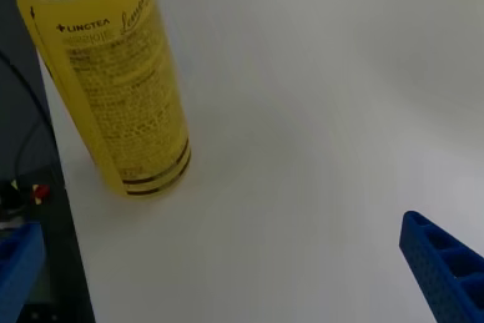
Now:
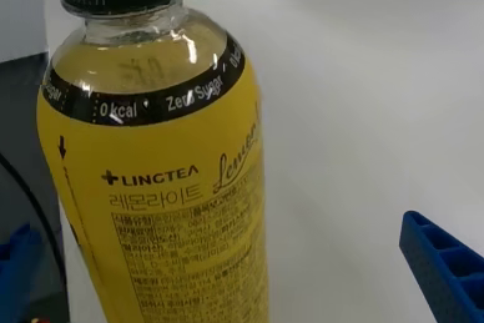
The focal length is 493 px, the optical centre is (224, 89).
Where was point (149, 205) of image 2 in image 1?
[84, 42]
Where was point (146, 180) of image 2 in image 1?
[80, 27]
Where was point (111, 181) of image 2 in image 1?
[61, 29]
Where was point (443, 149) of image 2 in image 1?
[334, 16]
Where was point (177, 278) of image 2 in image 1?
[109, 88]
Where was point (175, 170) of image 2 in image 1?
[95, 21]
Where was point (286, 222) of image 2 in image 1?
[209, 74]
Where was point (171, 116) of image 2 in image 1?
out of view
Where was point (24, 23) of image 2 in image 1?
out of view
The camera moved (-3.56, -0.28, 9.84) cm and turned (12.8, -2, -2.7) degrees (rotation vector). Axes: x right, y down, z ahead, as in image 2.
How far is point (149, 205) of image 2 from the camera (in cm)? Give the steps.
Match in image 1: (84, 42)
Lens distortion: small
Without the rotation = (84, 42) rotated by (-12.8, 2, 2.7) degrees = (102, 146)
Shift in y = 146 - 205 = -59 px
Pixels from centre = 146 - 89 = 57 px
Depth = (focal length × move down - pixels from centre × move ahead) / shift = (493 × (-0.28) - 57 × 9.84) / (-59) = (-138.04 - 560.88) / (-59) = -698.92 / (-59) = 11.8 cm
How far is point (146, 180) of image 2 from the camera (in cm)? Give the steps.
Match in image 1: (80, 27)
Lens distortion: small
Without the rotation = (80, 27) rotated by (-12.8, 2, 2.7) degrees = (100, 131)
Shift in y = 131 - 180 = -49 px
Pixels from centre = 131 - 89 = 42 px
Depth = (focal length × move down - pixels from centre × move ahead) / shift = (493 × (-0.28) - 42 × 9.84) / (-49) = (-138.04 - 413.28) / (-49) = -551.32 / (-49) = 11.3 cm
